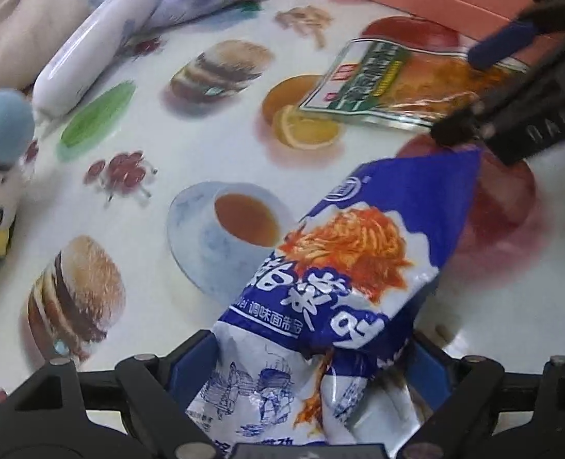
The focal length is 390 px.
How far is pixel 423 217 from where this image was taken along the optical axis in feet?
0.457

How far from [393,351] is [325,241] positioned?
0.049 metres

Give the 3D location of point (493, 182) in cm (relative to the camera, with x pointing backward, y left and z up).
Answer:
(-18.7, -11.4, 2.7)

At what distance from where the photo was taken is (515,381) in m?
0.081

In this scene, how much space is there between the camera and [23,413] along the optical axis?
0.199ft

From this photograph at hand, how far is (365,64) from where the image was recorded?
0.894 ft

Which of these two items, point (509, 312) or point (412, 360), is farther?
point (509, 312)

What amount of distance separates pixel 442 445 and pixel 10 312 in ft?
1.000

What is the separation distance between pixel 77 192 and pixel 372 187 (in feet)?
0.798

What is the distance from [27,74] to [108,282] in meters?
0.426

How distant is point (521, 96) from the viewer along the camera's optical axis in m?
0.134

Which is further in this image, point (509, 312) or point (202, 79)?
point (202, 79)

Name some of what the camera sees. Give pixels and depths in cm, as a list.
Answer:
- packet (383, 79): 25.8 cm

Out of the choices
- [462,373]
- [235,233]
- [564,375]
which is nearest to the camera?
[564,375]

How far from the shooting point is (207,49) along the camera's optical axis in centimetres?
34.6

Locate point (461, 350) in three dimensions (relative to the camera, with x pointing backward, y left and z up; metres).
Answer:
(-0.147, -0.076, -0.052)

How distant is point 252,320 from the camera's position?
0.142 meters

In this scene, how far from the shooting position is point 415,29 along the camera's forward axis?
28.7 cm
